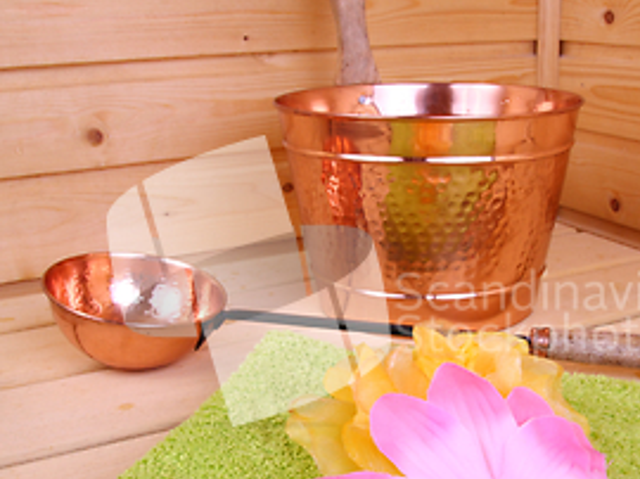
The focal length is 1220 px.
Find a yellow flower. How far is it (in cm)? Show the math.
Pixel: (413, 378)
Edge pixels: (288, 428), (553, 361)
Apparent size = √((553 − 288)² + (428 − 361)²) = 273 px
Physical size ≈ 16.1 cm
Distance from the camera = focal length × physical size / apparent size = 1220 × 16.1 / 273 = 71.9 cm
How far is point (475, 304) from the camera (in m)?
0.983
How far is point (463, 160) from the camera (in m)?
0.912
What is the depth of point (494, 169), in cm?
92.4
